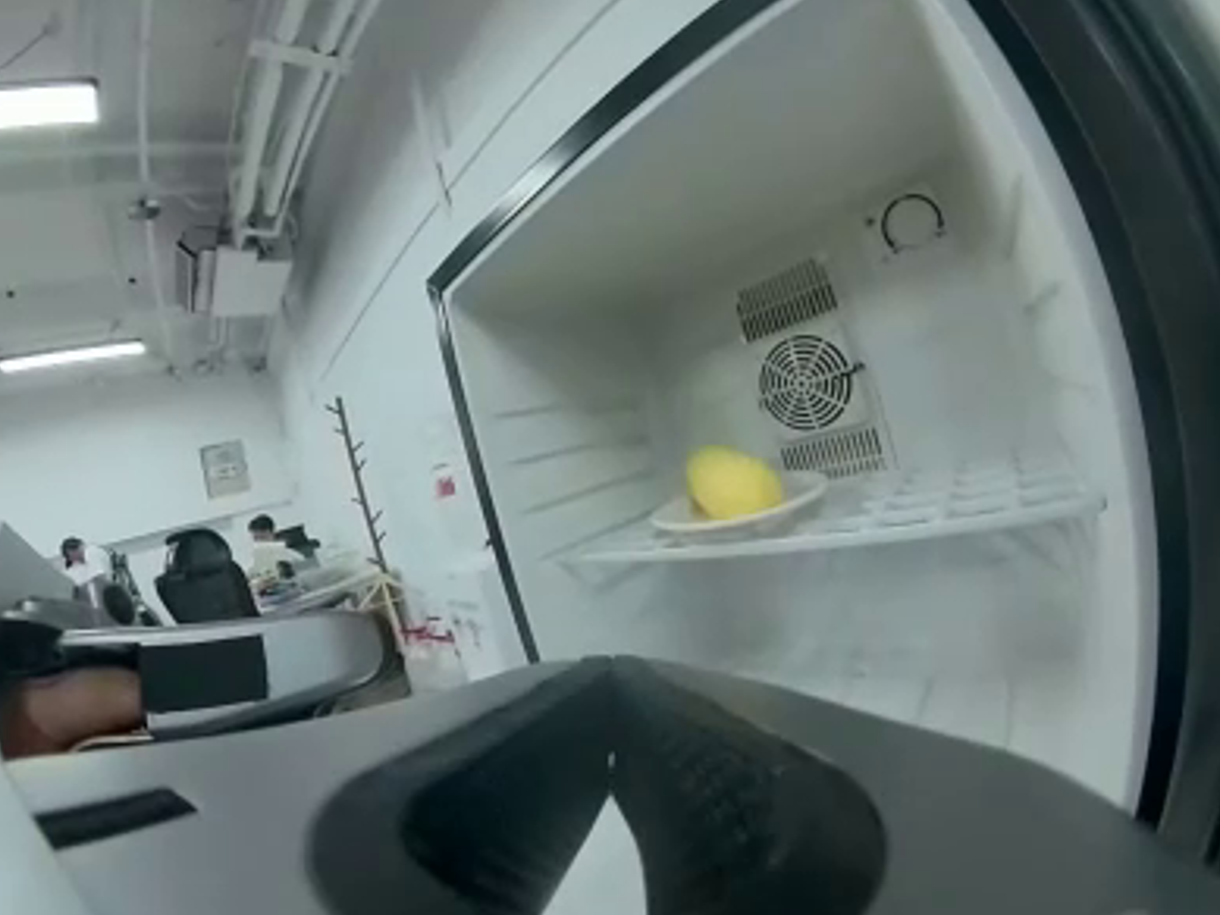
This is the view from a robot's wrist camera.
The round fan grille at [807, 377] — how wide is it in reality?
77 mm
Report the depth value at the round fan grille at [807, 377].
378 mm
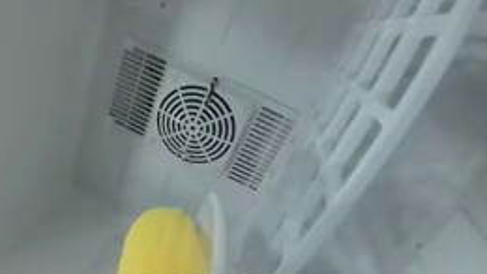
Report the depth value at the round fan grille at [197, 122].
274 mm
